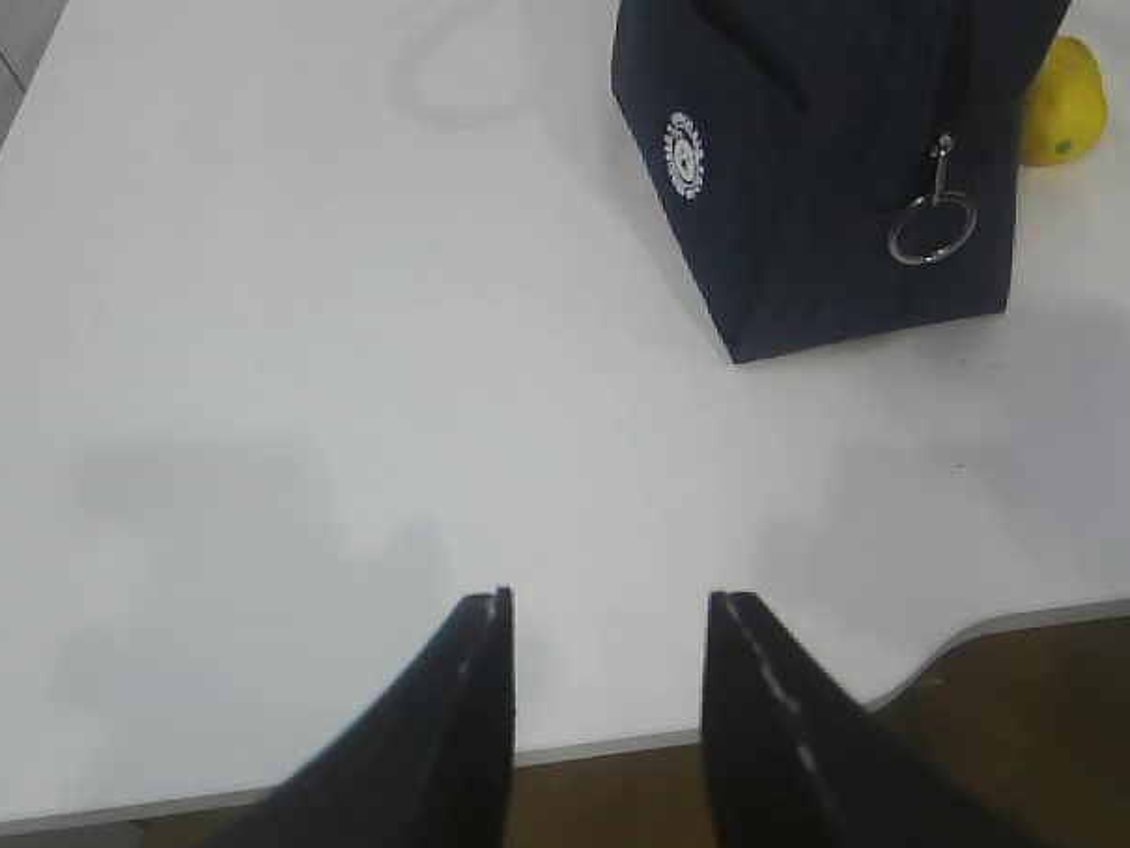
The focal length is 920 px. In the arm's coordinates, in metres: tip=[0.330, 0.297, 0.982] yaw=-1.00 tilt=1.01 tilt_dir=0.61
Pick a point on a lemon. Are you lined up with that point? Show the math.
Lemon: at (1067, 98)
Going straight down, the gripper lands: below the image
Gap right in the image ≈ 0.198 m
Gap up in the image ≈ 0.316 m
Image right, in the arm's axes = (cos(yaw), sin(yaw)) = (cos(-1.00), sin(-1.00)) = (0.540, -0.841)
Image up, in the arm's axes = (-sin(yaw), cos(yaw)) = (0.841, 0.540)
Move = gap right × image right + gap up × image up = 0.198 × (0.540, -0.841) + 0.316 × (0.841, 0.540) = (0.373, 0.004) m
Goal = tip + move = (0.330, 0.297) + (0.373, 0.004) = (0.703, 0.301) m
Length of the move = √(0.373² + 0.004²) = 0.373 m
Lined up (within 0.02 m)? 0.373 ≥ 0.02, so no
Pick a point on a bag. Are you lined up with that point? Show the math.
Bag: at (830, 141)
Going straight down, the gripper lands: below the image
Gap right in the image ≈ 0.067 m
Gap up in the image ≈ 0.201 m
Image right, in the arm's axes = (cos(yaw), sin(yaw)) = (cos(-1.00), sin(-1.00)) = (0.540, -0.841)
Image up, in the arm's axes = (-sin(yaw), cos(yaw)) = (0.841, 0.540)
Move = gap right × image right + gap up × image up = 0.067 × (0.540, -0.841) + 0.201 × (0.841, 0.540) = (0.205, 0.052) m
Goal = tip + move = (0.330, 0.297) + (0.205, 0.052) = (0.535, 0.349) m
Length of the move = √(0.205² + 0.052²) = 0.211 m
Lined up (within 0.02 m)? 0.211 ≥ 0.02, so no
